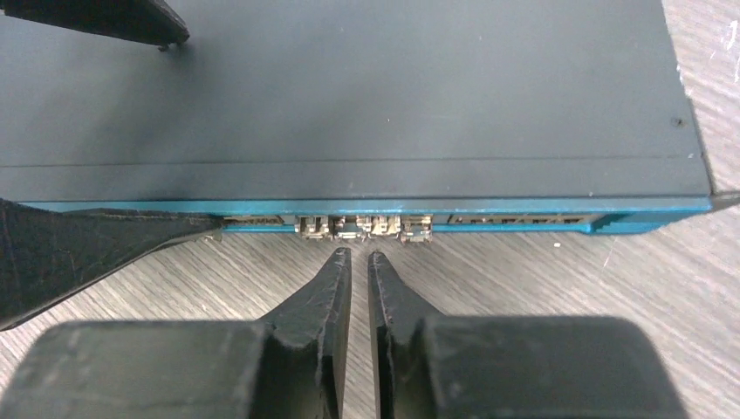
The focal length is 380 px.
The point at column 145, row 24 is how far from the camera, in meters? 0.151 m
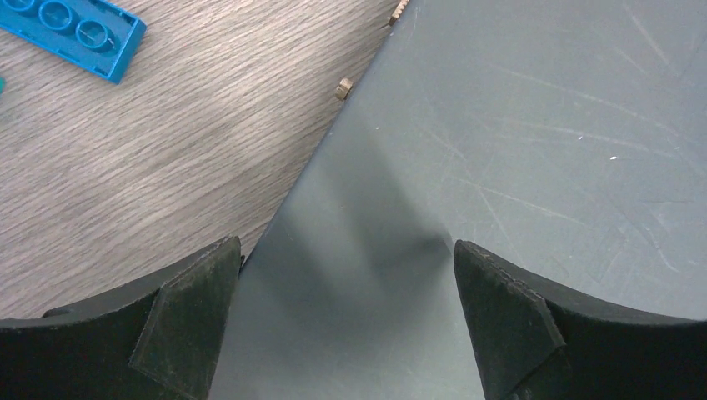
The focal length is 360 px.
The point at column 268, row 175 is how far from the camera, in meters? 0.187 m
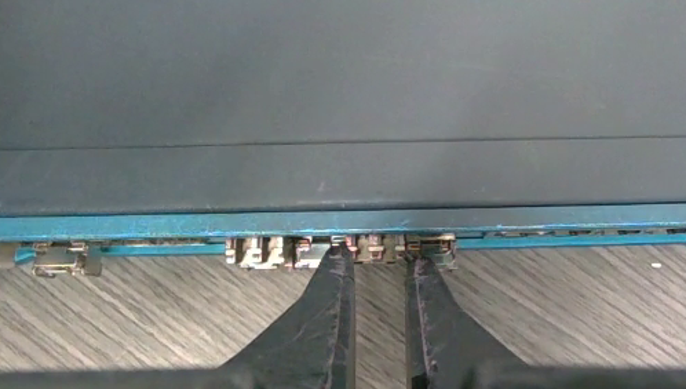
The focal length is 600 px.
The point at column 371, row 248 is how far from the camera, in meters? 0.142 m
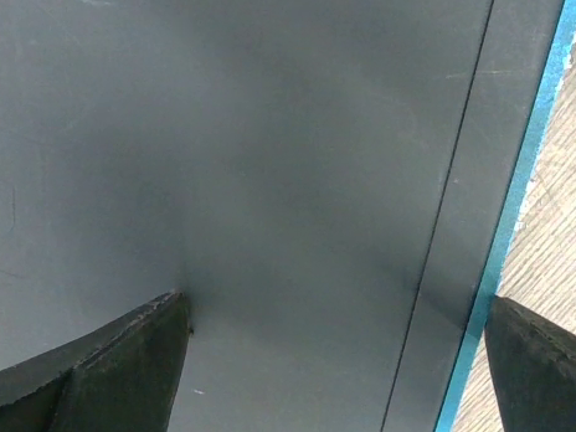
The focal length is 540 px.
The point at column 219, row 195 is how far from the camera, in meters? 0.141 m
